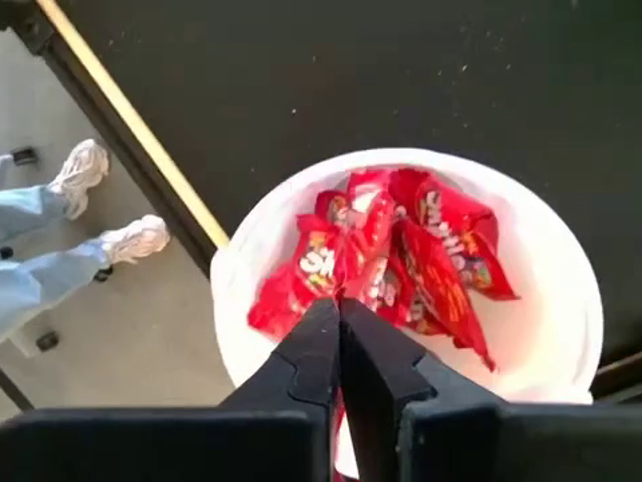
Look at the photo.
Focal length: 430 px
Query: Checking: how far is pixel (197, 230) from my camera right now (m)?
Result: 0.303
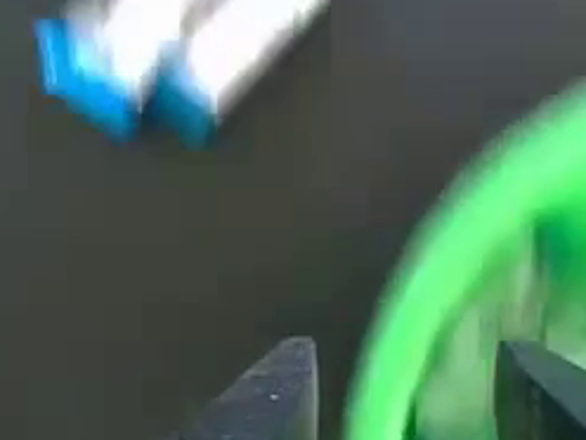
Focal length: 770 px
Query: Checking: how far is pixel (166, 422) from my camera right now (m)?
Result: 0.273
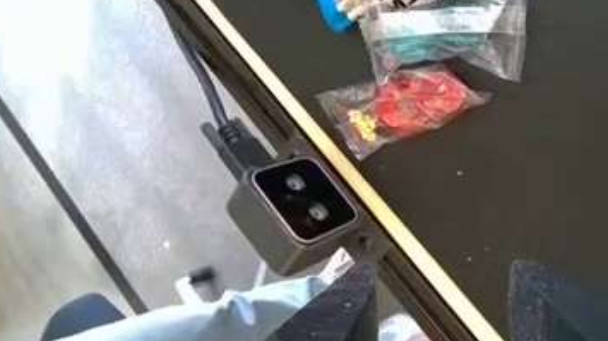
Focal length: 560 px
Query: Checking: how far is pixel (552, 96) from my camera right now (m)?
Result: 0.213
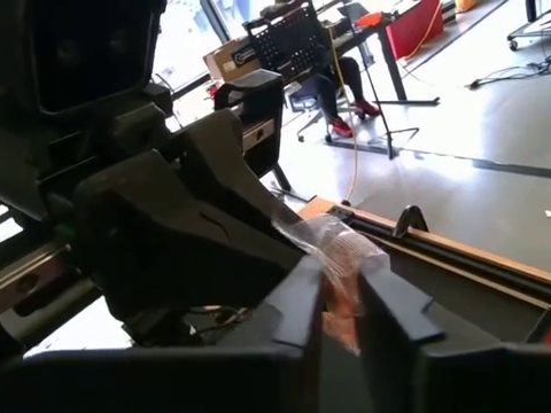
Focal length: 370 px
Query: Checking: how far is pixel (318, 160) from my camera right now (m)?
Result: 3.232
